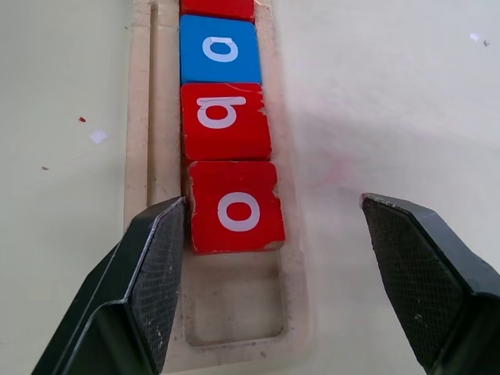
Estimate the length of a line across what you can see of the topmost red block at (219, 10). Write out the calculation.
Real span ≈ 3.2 cm
Edges: (181, 10), (254, 10)
Span in pixels = 254 - 181 = 73 px
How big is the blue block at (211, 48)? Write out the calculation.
Real span ≈ 3.2 cm
Edges: (180, 49), (257, 48)
Span in pixels = sqrt((257 - 180)^2 + (49 - 48)^2) = 77 px
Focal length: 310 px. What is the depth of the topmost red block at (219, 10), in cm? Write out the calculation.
Distance from the camera = focal length * real span / span in pixels = 310 * 3.2 / 73 = 13.6 cm
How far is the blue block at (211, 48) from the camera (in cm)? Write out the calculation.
Distance from the camera = focal length * real span / span in pixels = 310 * 3.2 / 77 = 12.9 cm
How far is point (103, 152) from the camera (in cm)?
11.1
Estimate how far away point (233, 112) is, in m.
0.12
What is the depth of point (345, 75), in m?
0.15
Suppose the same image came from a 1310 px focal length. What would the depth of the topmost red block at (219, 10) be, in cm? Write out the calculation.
Distance from the camera = focal length * real span / span in pixels = 1310 * 3.2 / 73 = 57.4 cm
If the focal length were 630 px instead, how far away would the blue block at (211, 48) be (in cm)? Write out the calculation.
Distance from the camera = focal length * real span / span in pixels = 630 * 3.2 / 77 = 26.2 cm
